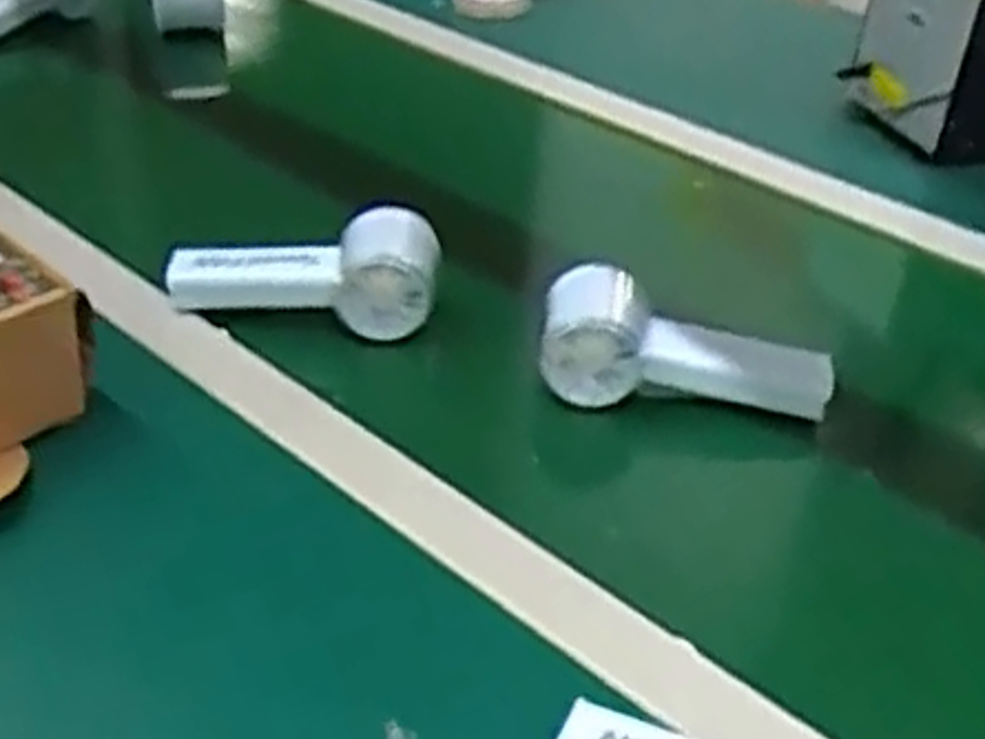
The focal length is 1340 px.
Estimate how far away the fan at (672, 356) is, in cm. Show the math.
Opposite edges: (539, 345), (832, 362)
True span ≈ 15.5 cm
Span in pixels = √((832 − 539)² + (362 − 345)²) = 293 px
Distance = focal length × true span ÷ span in pixels = 1340 × 15.5 ÷ 293 = 70.9 cm
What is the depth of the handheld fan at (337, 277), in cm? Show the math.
Opposite edges: (171, 252), (436, 287)
True span ≈ 15.5 cm
Span in pixels = √((436 − 171)² + (287 − 252)²) = 267 px
Distance = focal length × true span ÷ span in pixels = 1340 × 15.5 ÷ 267 = 77.8 cm
